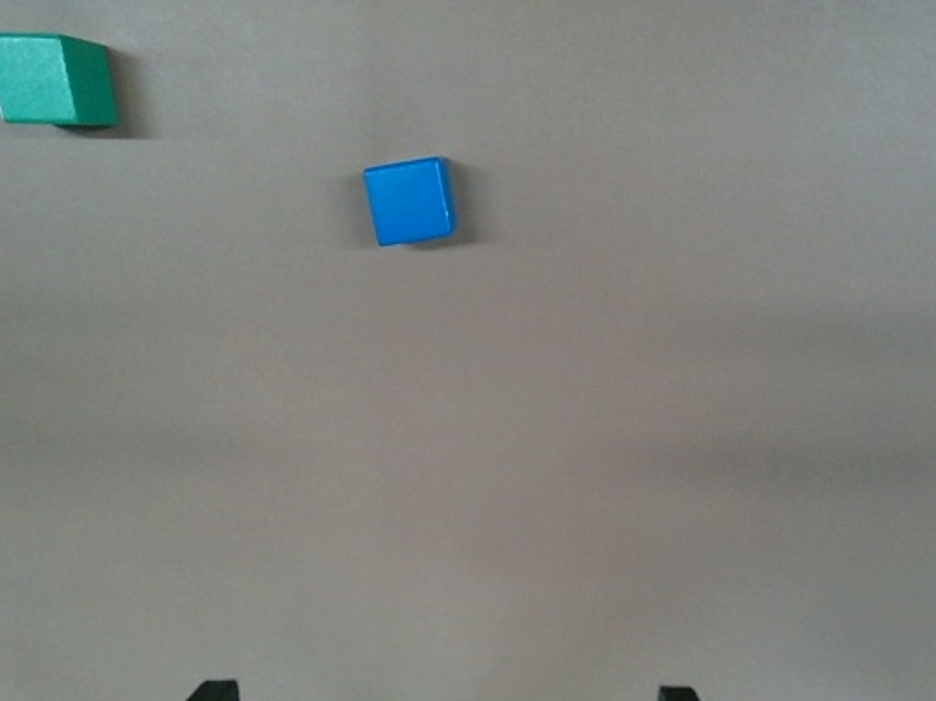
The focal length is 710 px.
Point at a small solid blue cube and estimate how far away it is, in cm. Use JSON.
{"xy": [412, 200], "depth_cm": 45.9}
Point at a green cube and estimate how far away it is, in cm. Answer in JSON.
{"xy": [52, 77], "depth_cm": 43.3}
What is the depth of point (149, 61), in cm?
47.3
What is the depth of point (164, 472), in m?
0.59
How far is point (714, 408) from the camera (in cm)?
55.4
